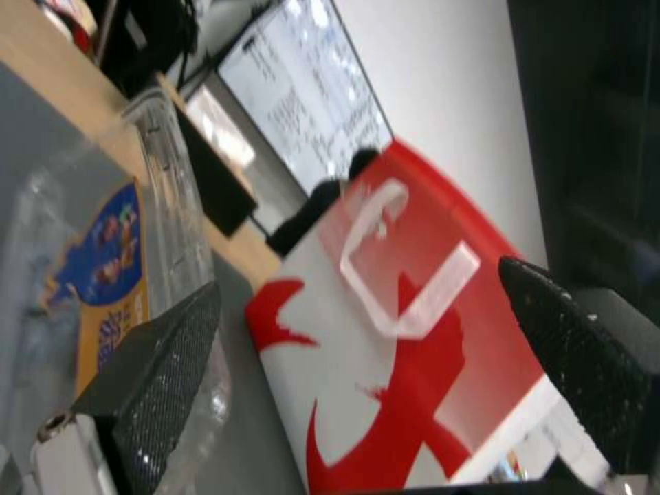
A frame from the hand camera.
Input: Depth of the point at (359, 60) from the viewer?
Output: 284.0 centimeters.
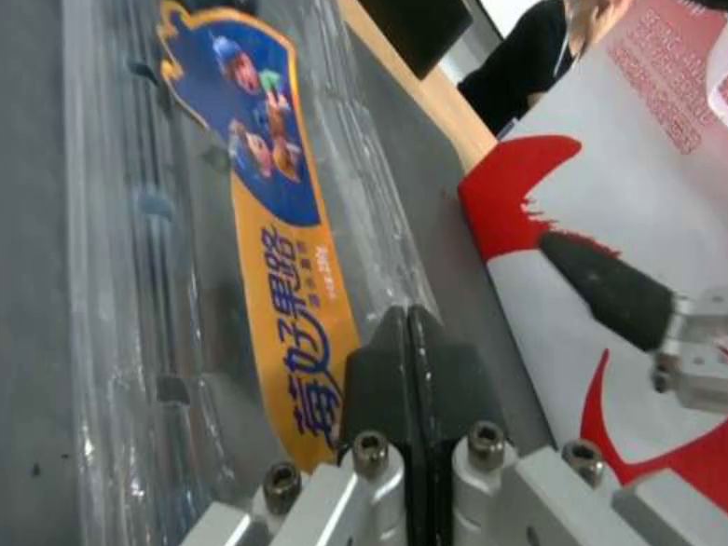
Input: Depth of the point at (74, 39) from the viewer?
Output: 15.0 centimeters.
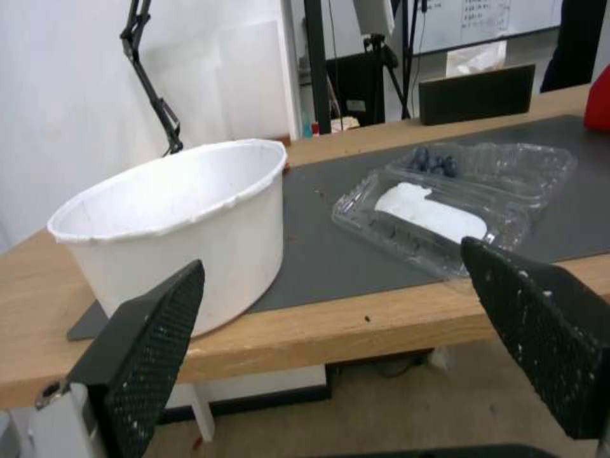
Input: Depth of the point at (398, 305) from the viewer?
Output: 26.3 centimeters.
